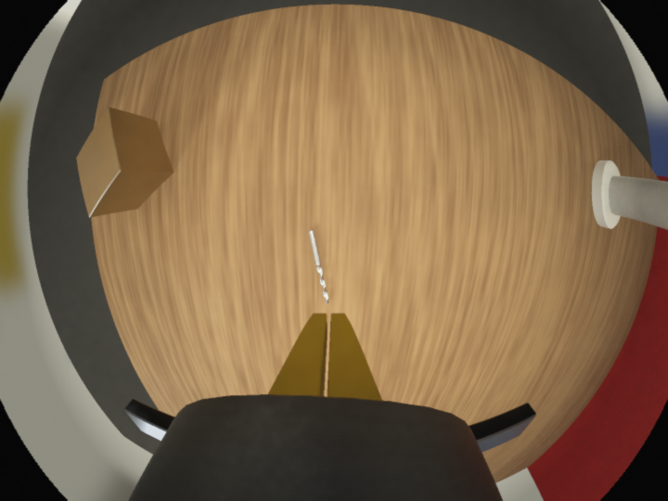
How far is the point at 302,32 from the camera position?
12.4 cm

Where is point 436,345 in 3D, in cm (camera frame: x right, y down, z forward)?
(9.7, 9.0, 18.7)

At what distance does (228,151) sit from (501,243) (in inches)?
9.40

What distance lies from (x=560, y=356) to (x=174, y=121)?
57.3 centimetres

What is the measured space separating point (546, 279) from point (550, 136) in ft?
0.496

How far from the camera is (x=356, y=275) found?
17.2 cm

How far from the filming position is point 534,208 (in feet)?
0.500

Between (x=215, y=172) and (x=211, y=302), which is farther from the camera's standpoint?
(x=211, y=302)

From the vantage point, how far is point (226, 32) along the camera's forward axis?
0.397ft

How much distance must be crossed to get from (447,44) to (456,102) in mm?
61

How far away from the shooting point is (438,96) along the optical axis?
0.135 m

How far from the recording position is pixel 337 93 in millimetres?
139

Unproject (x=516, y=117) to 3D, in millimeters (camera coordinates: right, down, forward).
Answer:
(165, -120, 133)

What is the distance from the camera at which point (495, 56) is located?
0.118m

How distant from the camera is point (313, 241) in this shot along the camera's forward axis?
0.162 metres

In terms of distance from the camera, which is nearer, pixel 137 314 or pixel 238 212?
pixel 238 212

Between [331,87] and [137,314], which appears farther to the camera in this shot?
[137,314]
